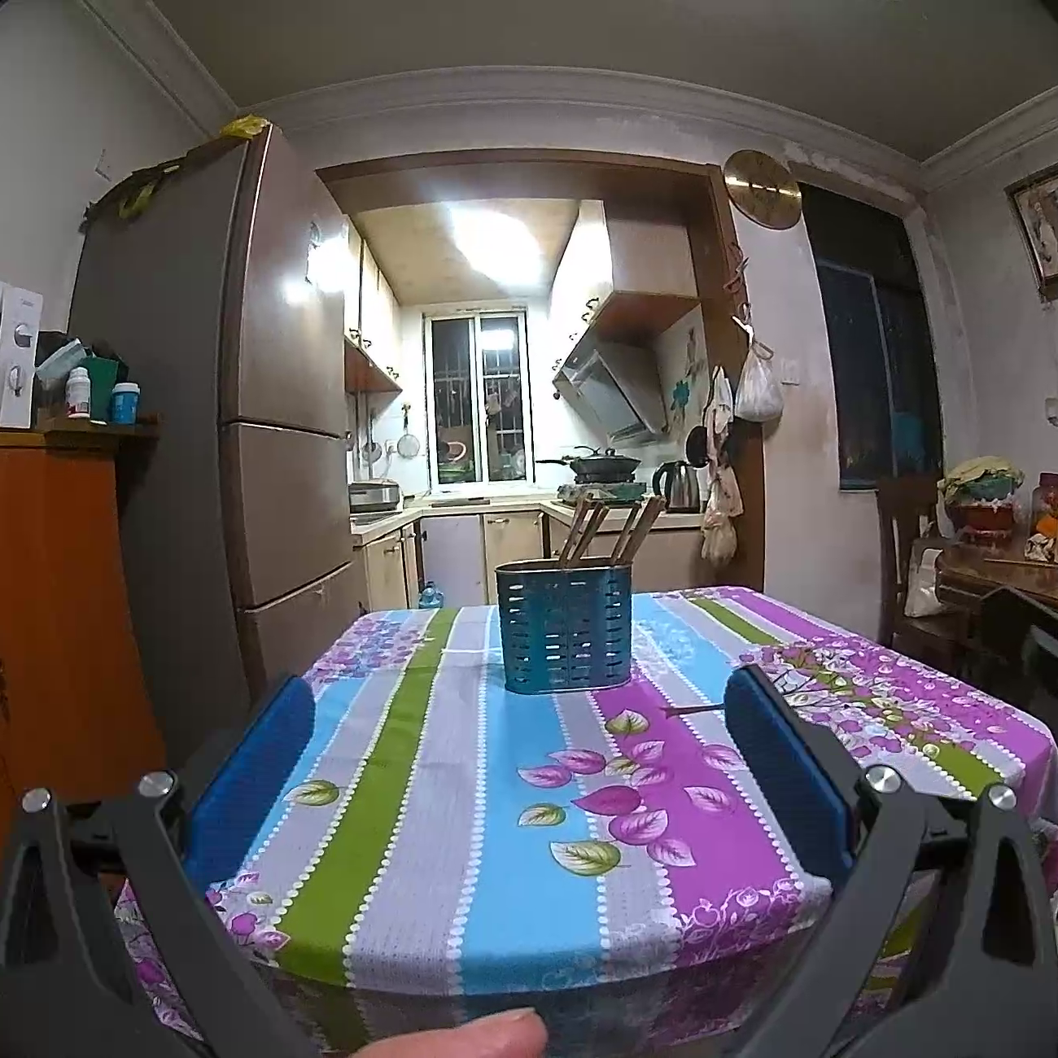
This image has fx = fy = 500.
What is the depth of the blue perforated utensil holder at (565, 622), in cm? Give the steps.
True span ≈ 14.6 cm
Edges: (500, 629), (630, 619)
Apparent span = √((630 - 500)² + (629 - 619)²) = 130 px
Distance from the camera = focal length × true span / apparent span = 500 × 14.6 / 130 = 56.2 cm
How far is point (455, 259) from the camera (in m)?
2.72
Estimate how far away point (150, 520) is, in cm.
81.9
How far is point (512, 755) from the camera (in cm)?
41.3
